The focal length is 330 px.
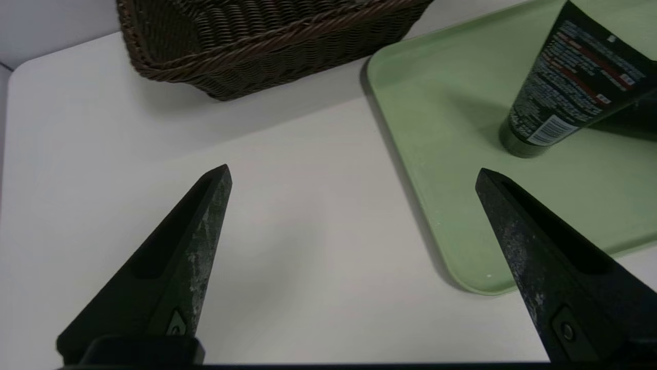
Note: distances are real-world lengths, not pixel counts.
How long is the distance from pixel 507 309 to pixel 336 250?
150 millimetres

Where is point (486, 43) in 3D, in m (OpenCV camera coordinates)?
(0.173, -0.156, 0.358)

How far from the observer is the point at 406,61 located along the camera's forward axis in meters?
0.362

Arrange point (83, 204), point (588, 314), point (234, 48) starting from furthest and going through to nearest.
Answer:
point (83, 204), point (234, 48), point (588, 314)

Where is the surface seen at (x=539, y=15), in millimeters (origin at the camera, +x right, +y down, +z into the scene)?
(235, -190, 363)

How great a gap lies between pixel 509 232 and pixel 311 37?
231mm

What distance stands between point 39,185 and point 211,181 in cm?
38.3

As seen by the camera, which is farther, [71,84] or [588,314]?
[71,84]

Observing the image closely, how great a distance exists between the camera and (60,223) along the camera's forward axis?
1.141 ft

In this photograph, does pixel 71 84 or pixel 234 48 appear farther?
pixel 71 84

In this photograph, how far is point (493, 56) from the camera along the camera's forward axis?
35.2 centimetres

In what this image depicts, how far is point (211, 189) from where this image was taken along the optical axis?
0.346 feet

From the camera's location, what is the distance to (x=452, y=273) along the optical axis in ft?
0.915

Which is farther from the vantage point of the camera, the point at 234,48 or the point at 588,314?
the point at 234,48

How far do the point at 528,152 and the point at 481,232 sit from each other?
85 millimetres

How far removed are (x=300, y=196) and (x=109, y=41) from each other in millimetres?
343

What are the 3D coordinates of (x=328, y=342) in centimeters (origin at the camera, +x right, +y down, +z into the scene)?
(0.1, 13.1, 27.9)

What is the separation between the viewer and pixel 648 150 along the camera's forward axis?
29.9cm

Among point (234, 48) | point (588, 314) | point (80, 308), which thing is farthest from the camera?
point (80, 308)

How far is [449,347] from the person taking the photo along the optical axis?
0.876 ft

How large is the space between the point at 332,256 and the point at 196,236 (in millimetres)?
224

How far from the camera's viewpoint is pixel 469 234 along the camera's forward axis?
294mm

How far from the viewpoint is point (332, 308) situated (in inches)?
11.35
